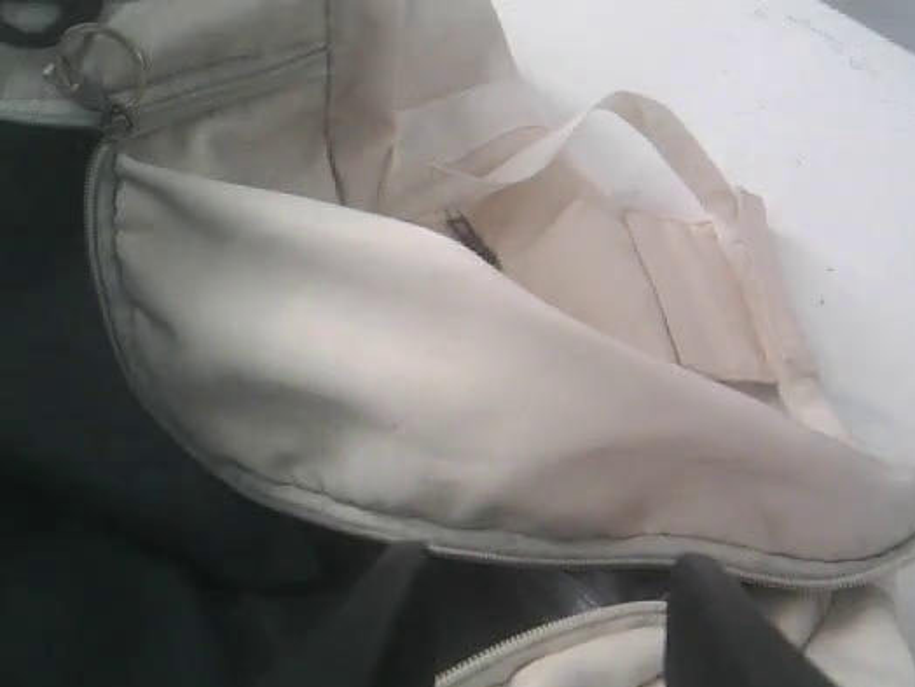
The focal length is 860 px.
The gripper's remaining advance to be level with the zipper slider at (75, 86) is 25.4 cm.
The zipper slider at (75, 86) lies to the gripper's left.
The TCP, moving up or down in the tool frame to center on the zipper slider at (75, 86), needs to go 6.2 cm up.
